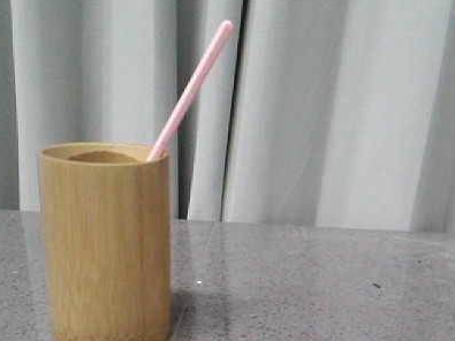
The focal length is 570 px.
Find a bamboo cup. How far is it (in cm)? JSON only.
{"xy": [104, 195], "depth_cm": 32.3}
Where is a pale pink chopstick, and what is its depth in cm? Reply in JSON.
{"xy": [224, 31], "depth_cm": 35.7}
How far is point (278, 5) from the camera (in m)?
0.627
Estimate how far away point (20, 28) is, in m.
0.612
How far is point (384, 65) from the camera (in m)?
0.661
